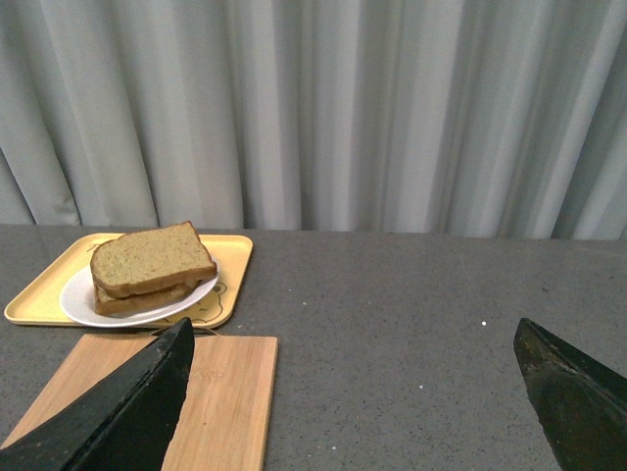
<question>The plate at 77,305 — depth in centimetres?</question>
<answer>50.0 cm from the camera.</answer>
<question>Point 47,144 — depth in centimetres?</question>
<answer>67.5 cm from the camera.</answer>
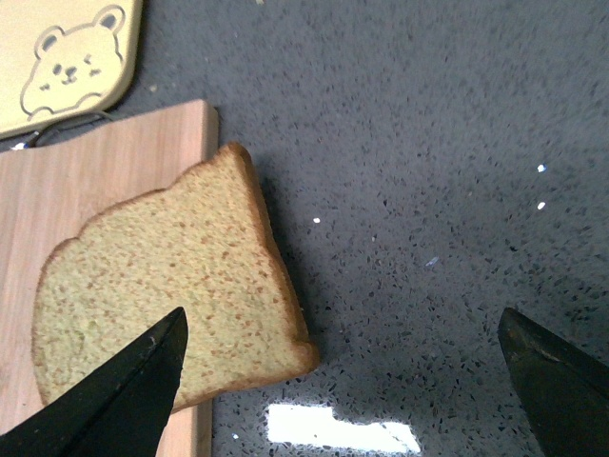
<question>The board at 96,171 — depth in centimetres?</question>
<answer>24.1 cm from the camera.</answer>
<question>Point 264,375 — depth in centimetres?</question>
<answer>15.7 cm from the camera.</answer>
